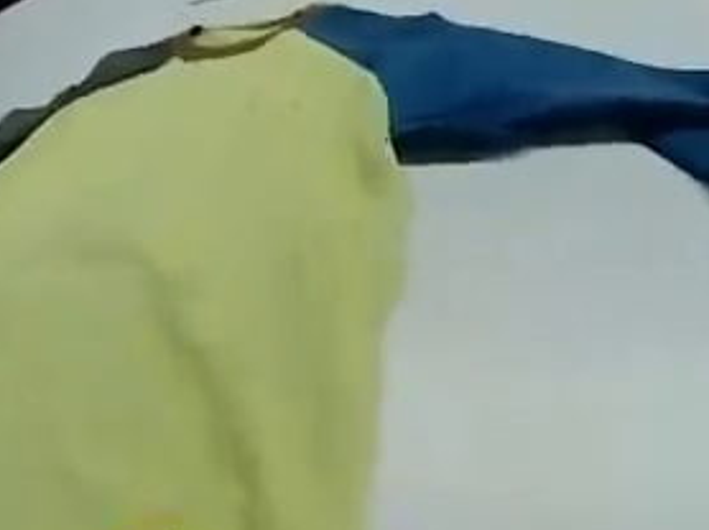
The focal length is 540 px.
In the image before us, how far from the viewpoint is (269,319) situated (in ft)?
0.67

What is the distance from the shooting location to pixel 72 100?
0.40m

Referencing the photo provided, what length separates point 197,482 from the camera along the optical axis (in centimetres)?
16.8

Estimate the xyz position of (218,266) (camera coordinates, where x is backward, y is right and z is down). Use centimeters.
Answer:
(-23.1, -6.0, 0.0)

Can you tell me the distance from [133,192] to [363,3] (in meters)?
0.24

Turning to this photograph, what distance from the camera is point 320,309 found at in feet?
0.66

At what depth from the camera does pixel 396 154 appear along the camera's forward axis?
0.26m

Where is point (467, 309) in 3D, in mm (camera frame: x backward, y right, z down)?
(-192, 41, 16)

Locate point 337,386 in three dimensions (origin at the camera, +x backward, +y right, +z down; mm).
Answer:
(-179, -6, 41)

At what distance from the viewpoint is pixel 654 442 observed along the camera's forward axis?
0.14 meters

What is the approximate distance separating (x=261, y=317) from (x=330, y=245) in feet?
0.14

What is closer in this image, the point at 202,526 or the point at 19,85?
the point at 202,526

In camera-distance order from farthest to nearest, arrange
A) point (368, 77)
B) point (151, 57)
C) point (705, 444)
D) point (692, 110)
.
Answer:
point (151, 57), point (368, 77), point (692, 110), point (705, 444)

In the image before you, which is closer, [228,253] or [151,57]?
[228,253]

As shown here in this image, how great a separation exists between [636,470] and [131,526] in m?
0.17

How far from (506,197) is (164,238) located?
162 millimetres

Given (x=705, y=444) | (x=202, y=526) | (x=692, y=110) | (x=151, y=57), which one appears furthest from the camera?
(x=151, y=57)

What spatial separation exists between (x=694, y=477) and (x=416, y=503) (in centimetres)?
8.7

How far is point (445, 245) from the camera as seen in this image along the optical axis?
21.3 cm

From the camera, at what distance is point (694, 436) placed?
0.454 ft

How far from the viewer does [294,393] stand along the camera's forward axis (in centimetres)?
18.1

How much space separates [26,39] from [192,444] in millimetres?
871

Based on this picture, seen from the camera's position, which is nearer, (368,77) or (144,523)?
(144,523)
